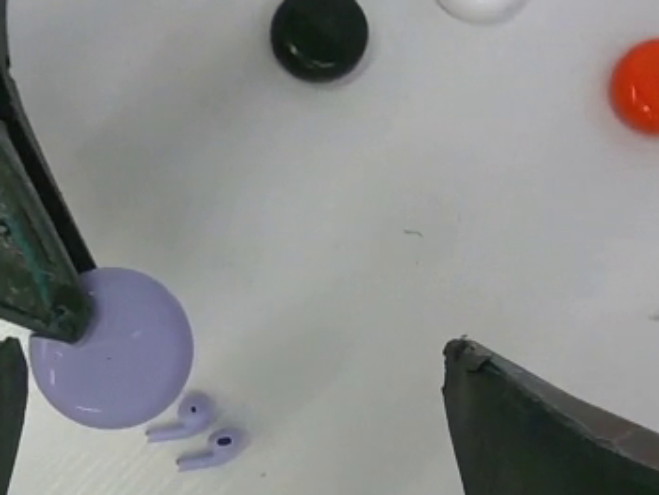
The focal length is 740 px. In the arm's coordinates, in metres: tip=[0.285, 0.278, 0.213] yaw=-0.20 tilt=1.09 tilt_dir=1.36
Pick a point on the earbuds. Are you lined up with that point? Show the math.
Earbuds: pixel (191, 413)
Where the gripper would land if lowered straight down: (229, 390)
Offset right in the picture ≈ -0.018 m
Offset up in the picture ≈ -0.011 m
Picture right, in the arm's axes = (cos(yaw), sin(yaw)) = (cos(-0.20), sin(-0.20)) = (0.980, -0.199)
Picture up, in the arm's axes = (-sin(yaw), cos(yaw)) = (0.199, 0.980)
Move = offset right × picture right + offset up × picture up = -0.018 × (0.980, -0.199) + (-0.011) × (0.199, 0.980) = (-0.020, -0.007) m
Goal = tip + move = (0.285, 0.278) + (-0.020, -0.007) = (0.265, 0.271) m
Length of the move = √((-0.020)² + (-0.007)²) = 0.021 m
Lined up (within 0.02 m)? 0.021 ≥ 0.02, so no
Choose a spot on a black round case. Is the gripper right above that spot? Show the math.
Black round case: pixel (319, 31)
Where the gripper would land if lowered straight down: (229, 390)
Offset right in the picture ≈ 0.042 m
Offset up in the picture ≈ 0.173 m
Picture right, in the arm's axes = (cos(yaw), sin(yaw)) = (cos(-0.20), sin(-0.20)) = (0.980, -0.199)
Picture up, in the arm's axes = (-sin(yaw), cos(yaw)) = (0.199, 0.980)
Move = offset right × picture right + offset up × picture up = 0.042 × (0.980, -0.199) + 0.173 × (0.199, 0.980) = (0.076, 0.161) m
Goal = tip + move = (0.285, 0.278) + (0.076, 0.161) = (0.361, 0.439) m
Length of the move = √(0.076² + 0.161²) = 0.178 m
Lined up (within 0.02 m)? 0.178 ≥ 0.02, so no
